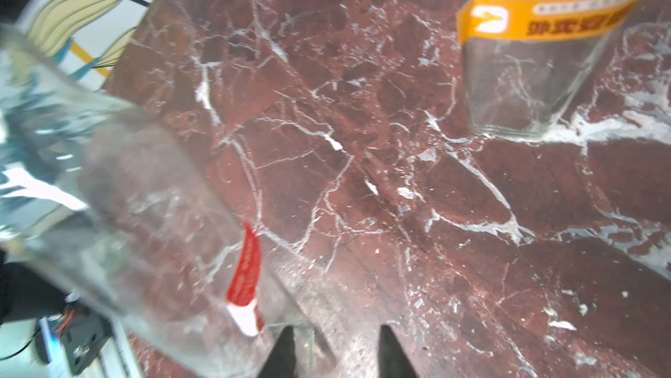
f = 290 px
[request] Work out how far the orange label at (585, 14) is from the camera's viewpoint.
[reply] 9.1 cm
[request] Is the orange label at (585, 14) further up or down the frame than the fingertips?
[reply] up
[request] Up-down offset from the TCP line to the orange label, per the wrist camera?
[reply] 9.0 cm up
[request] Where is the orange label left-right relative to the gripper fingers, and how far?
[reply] 7.8 cm to the right
